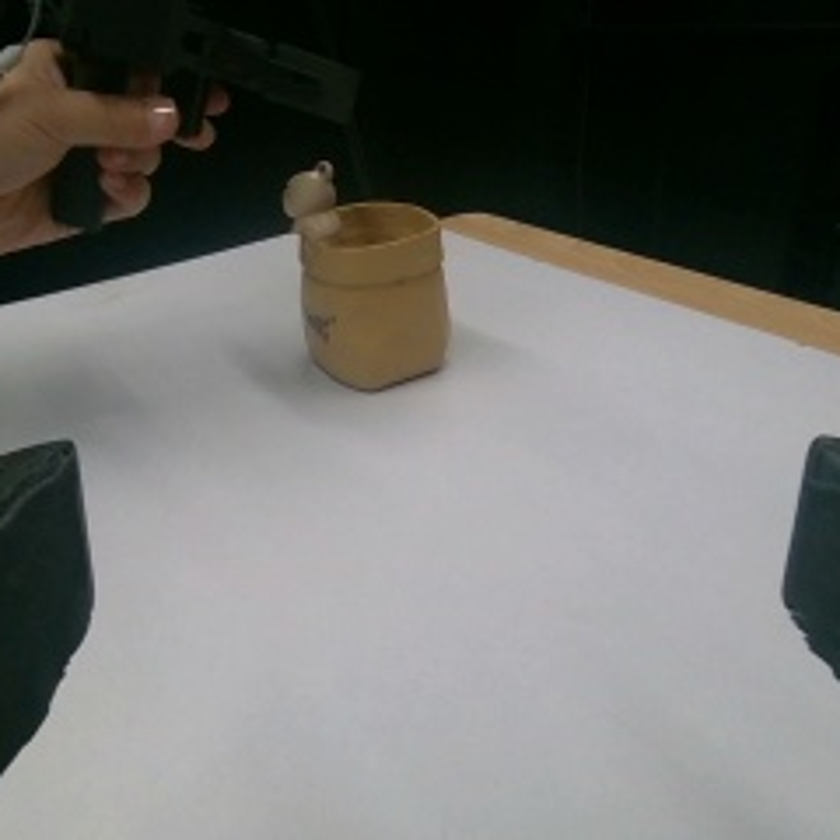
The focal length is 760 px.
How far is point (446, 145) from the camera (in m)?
1.261
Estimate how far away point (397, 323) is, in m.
0.374
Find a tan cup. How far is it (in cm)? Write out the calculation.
Location: (376, 302)
Endpoints: (302, 297), (446, 297)
Size in pixels = 446 - 302 = 144 px
Actual size ≈ 7.3 cm
Distance = focal length × actual size / size in pixels = 760 × 7.3 / 144 = 38.5 cm
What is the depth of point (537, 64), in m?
1.301
